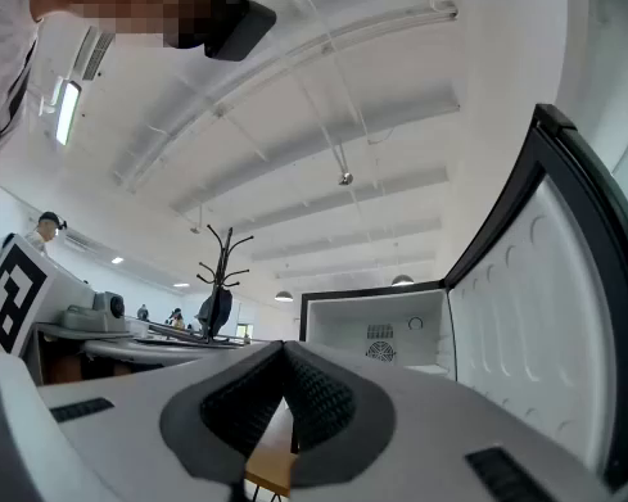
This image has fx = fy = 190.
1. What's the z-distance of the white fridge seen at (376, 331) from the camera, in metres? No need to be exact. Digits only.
0.73
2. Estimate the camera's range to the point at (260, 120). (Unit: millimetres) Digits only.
2226
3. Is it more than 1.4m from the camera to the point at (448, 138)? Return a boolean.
True
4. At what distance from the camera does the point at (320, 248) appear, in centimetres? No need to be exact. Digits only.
482
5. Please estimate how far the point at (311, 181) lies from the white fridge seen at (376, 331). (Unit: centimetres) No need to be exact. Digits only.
284
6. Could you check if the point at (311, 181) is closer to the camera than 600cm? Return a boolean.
True
